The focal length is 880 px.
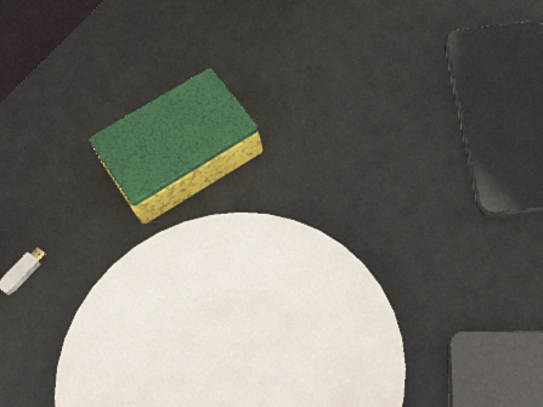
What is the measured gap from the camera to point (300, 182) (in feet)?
2.02

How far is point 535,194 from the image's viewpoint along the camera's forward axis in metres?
0.58

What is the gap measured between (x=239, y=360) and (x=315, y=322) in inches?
2.08

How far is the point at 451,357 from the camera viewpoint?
0.53 m

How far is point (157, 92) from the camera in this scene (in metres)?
0.67

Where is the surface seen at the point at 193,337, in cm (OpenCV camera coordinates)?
(-4.9, 8.5, 56.5)

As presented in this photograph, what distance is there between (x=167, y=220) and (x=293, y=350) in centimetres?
13.2

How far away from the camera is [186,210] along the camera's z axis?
0.61 m

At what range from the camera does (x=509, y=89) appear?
621 millimetres

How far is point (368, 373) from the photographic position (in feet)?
1.74

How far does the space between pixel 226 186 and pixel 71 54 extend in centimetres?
18.1

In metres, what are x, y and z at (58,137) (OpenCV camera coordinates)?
(-0.157, -0.049, 0.658)

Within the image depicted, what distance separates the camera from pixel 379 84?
25.45 inches
